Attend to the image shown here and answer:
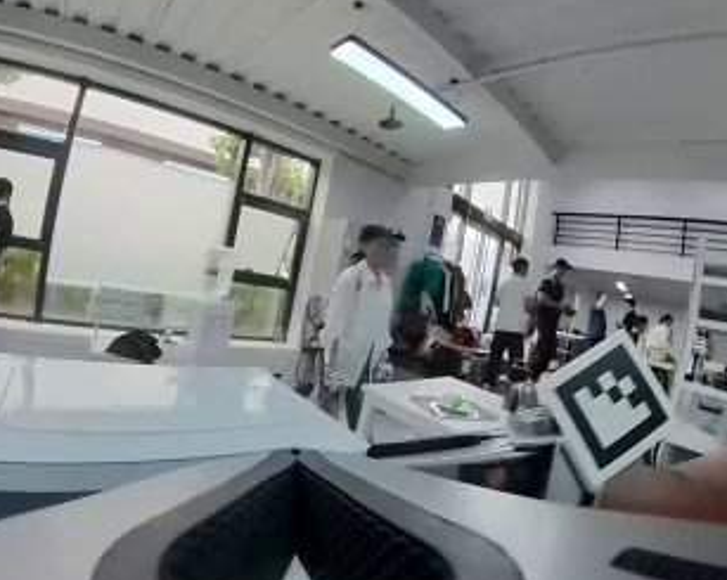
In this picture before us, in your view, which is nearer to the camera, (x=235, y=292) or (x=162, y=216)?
(x=162, y=216)

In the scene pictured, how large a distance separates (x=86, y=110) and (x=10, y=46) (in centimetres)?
86.2

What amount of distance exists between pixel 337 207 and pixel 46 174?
299.2 cm

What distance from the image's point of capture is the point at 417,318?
4855mm

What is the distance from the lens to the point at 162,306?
310.4 centimetres

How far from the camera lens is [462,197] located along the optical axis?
576.0cm

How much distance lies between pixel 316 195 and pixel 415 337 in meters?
2.31

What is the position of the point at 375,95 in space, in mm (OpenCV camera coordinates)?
(156, -1745, 3016)

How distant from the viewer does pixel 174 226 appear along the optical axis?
308.7 cm

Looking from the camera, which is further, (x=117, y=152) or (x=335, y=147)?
(x=335, y=147)

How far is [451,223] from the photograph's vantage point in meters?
5.66

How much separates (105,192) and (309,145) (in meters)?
2.18

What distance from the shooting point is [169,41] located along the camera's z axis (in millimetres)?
2242

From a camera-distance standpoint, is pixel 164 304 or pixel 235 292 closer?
pixel 164 304

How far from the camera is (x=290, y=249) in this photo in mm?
4081

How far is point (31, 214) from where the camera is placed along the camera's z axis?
2137mm

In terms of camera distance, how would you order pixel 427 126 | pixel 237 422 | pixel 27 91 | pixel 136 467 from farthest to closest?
pixel 427 126 → pixel 27 91 → pixel 237 422 → pixel 136 467

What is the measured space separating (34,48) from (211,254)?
234.4cm

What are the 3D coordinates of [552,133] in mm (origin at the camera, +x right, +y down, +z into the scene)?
(1793, -1407, 3080)

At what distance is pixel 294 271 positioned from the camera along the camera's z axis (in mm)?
4148

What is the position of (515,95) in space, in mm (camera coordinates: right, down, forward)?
(1241, -1498, 2596)

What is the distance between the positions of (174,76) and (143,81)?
0.28m

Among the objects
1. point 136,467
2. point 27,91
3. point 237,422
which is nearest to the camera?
point 136,467
